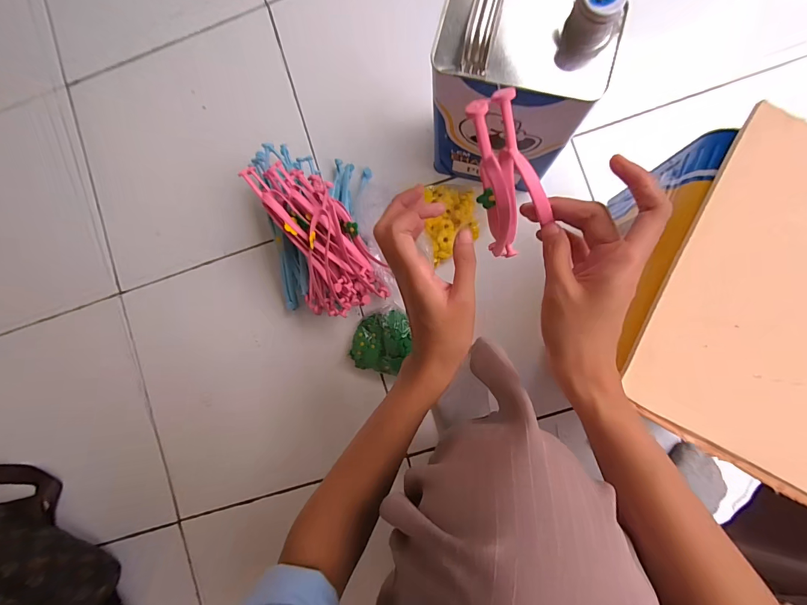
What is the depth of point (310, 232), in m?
0.482
